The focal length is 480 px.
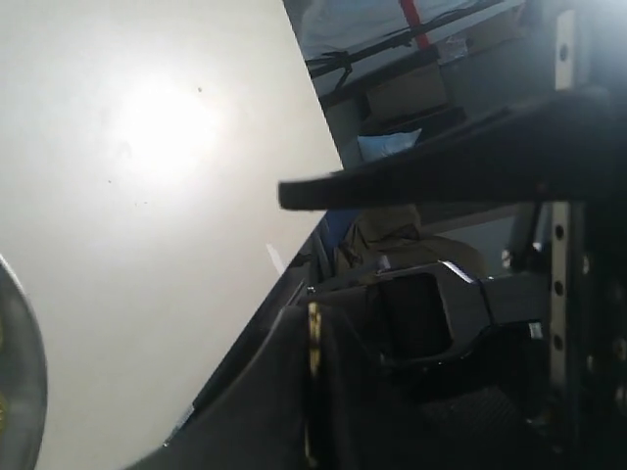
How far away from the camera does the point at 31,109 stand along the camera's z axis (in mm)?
317

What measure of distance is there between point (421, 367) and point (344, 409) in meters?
0.400

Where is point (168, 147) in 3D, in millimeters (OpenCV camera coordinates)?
(-129, -60, 438)

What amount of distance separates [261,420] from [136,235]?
1.078 ft

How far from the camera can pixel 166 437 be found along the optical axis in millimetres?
347

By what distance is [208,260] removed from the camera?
0.446 m

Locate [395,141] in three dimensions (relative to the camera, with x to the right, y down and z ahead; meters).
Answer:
(0.585, -0.502, 3.372)

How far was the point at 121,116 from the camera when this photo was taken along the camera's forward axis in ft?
1.286

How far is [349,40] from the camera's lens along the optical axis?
200.2 centimetres

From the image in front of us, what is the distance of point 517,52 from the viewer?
3.225 m

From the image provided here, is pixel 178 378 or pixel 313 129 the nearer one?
pixel 178 378

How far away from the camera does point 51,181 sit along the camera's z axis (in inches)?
12.44

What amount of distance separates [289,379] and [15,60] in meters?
0.325

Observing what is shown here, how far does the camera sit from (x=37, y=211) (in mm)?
301

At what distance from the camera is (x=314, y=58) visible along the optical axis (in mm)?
2050

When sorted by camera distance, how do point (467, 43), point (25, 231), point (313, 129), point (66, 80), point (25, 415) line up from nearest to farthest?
point (25, 415), point (25, 231), point (66, 80), point (313, 129), point (467, 43)

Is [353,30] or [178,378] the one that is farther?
[353,30]

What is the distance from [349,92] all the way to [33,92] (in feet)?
6.434

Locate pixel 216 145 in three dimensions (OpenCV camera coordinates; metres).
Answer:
(-0.101, -0.072, 0.512)

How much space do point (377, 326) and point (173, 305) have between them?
0.631ft

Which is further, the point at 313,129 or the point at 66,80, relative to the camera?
the point at 313,129

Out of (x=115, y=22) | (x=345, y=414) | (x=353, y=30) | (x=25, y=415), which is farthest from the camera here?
(x=353, y=30)

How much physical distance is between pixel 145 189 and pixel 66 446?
19.2cm
